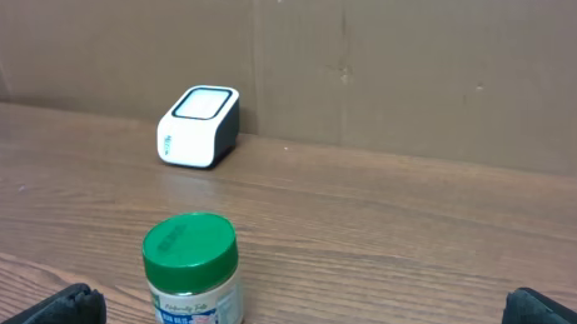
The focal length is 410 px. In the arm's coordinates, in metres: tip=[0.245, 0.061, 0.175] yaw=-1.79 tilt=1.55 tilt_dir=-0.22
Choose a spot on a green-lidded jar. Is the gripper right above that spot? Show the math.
Green-lidded jar: at (192, 262)
Where the gripper would land: below the image
Gap right in the image ≈ -0.080 m
Gap up in the image ≈ 0.142 m
Image right, in the arm's axes = (cos(yaw), sin(yaw)) = (cos(-1.79), sin(-1.79)) = (-0.217, -0.976)
Image up, in the arm's axes = (-sin(yaw), cos(yaw)) = (0.976, -0.217)
Move = gap right * image right + gap up * image up = -0.080 * (-0.217, -0.976) + 0.142 * (0.976, -0.217) = (0.156, 0.047) m
Goal = tip + move = (0.245, 0.061) + (0.156, 0.047) = (0.401, 0.108) m
Distance to move = sqrt(0.156^2 + 0.047^2) = 0.163 m
Lined up (within 0.02 m)? 0.163 >= 0.02, so no
